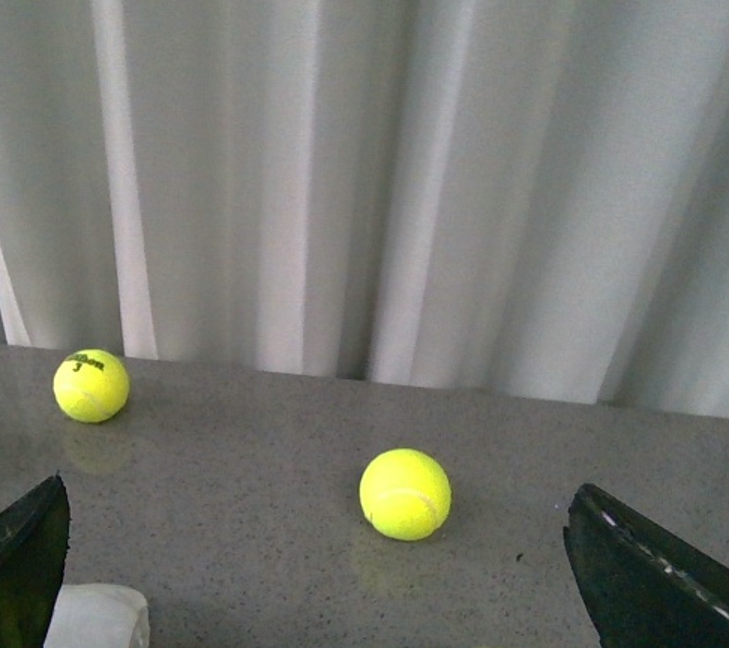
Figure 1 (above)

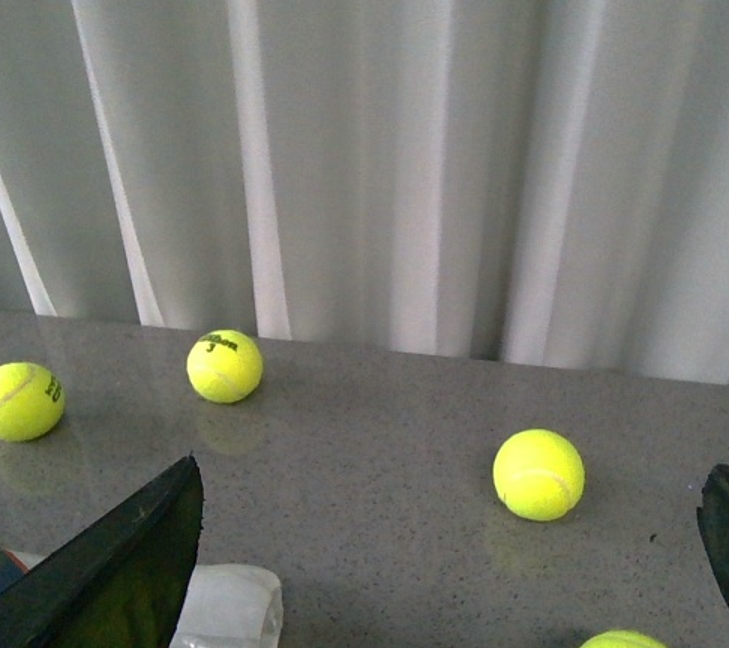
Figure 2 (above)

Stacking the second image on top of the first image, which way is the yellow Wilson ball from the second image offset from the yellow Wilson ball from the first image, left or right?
Right
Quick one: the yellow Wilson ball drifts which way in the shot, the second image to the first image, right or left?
Left
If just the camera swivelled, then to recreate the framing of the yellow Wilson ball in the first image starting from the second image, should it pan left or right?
Right
